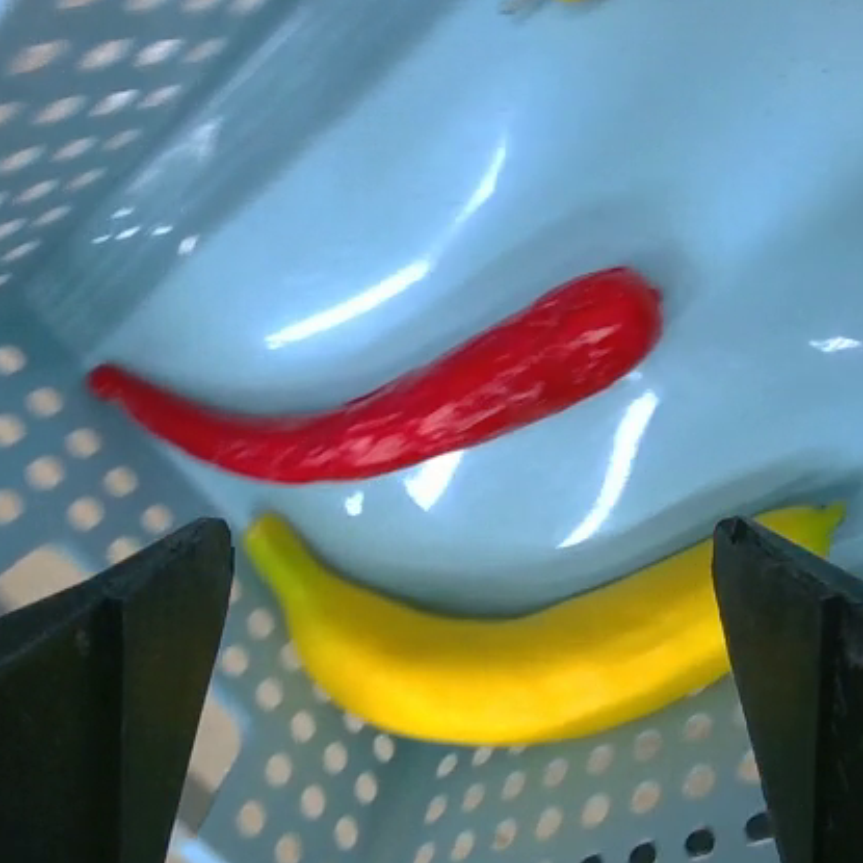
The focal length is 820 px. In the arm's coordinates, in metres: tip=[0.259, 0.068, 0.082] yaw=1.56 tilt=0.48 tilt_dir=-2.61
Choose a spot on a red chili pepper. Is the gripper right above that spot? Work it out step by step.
Red chili pepper: pixel (562, 350)
Where the gripper would land: (525, 424)
Error right in the image ≈ 0.008 m
Error up in the image ≈ 0.019 m
Image right, in the arm's axes = (cos(yaw), sin(yaw)) = (cos(1.56), sin(1.56)) = (0.011, 1.000)
Image up, in the arm's axes = (-sin(yaw), cos(yaw)) = (-1.000, 0.011)
Move = error right · image right + error up · image up = 0.008 · (0.011, 1.000) + 0.019 · (-1.000, 0.011) = (-0.019, 0.008) m
New position = tip + move = (0.259, 0.068) + (-0.019, 0.008) = (0.240, 0.076) m
Distance to move = √((-0.019)² + 0.008²) = 0.021 m
Lined up (within 0.02 m)? 0.021 ≥ 0.02, so no
